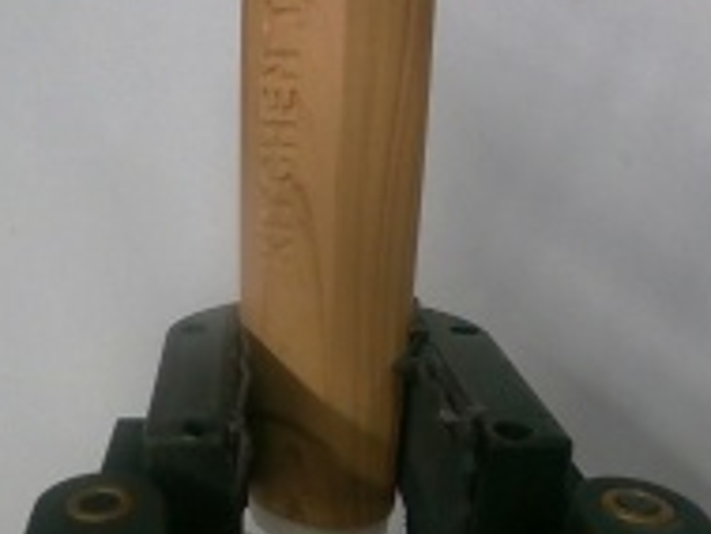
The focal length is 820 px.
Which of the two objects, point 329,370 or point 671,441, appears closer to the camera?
point 329,370

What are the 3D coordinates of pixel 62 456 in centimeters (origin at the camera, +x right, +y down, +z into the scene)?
(-6.6, 4.2, 17.3)

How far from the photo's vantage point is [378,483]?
9.7 cm

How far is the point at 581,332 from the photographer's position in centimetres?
17.0

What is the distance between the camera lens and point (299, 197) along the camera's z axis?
0.292ft

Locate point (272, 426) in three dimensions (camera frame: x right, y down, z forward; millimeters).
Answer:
(-10, 19, 95)

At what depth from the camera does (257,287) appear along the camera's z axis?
0.306 feet

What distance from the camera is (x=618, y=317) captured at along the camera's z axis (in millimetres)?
171

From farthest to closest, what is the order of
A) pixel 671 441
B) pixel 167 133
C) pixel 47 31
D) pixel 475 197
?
pixel 47 31
pixel 167 133
pixel 475 197
pixel 671 441

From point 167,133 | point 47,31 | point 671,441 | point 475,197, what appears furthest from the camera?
point 47,31

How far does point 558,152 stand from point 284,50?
114 millimetres

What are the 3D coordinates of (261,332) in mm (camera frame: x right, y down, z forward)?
(-11, 8, 94)

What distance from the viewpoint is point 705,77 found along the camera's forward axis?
0.191 metres

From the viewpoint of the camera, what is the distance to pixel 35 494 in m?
0.170

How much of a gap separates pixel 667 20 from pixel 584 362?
0.084 metres

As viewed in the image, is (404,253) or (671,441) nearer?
(404,253)

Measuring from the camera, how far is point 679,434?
159 mm

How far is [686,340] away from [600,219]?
1.19 inches

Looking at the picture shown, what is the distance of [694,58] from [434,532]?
14.6 centimetres

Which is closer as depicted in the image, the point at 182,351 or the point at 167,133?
the point at 182,351

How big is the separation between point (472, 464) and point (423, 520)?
1.5 centimetres

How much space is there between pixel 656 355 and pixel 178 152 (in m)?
0.118

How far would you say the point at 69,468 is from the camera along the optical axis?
0.172m
